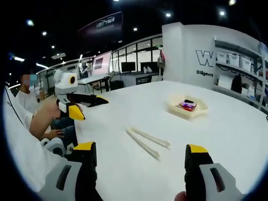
**Is distance camera to the container at column 188, row 106 smaller than 0.2 metres?**
nope

**Is distance camera to the surface at column 168, row 35 smaller than 1.2 metres?**
nope

**Is distance camera to the surface at column 151, row 149 smaller than 0.3 metres?**
yep

**Is distance camera to the surface at column 156, row 100 smaller than 1.2 metres?**
yep

**Is distance camera to the surface at column 149, row 111 smaller than 0.9 metres?**
yep

**Is distance camera to the surface at column 161, row 51 smaller than 4.8 metres?**
yep

**For this image, determine the depth of the surface at column 139, row 151. In meters, please.**
0.20 metres

**What's the depth to the surface at column 167, row 109 in meters?**
0.40 metres

